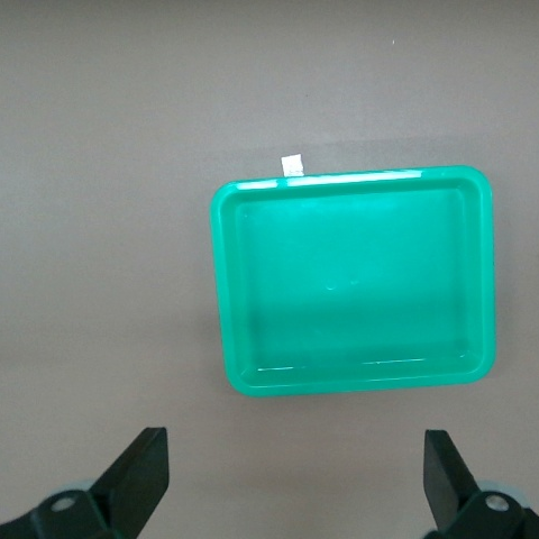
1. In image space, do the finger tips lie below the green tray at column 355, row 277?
Yes.
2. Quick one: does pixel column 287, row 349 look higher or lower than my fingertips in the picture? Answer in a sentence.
Pixel column 287, row 349 is higher in the picture.
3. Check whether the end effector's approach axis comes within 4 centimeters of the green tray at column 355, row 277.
no
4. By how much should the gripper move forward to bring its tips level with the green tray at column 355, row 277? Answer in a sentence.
The gripper's remaining advance to be level with the green tray at column 355, row 277 is 38.8 centimeters.
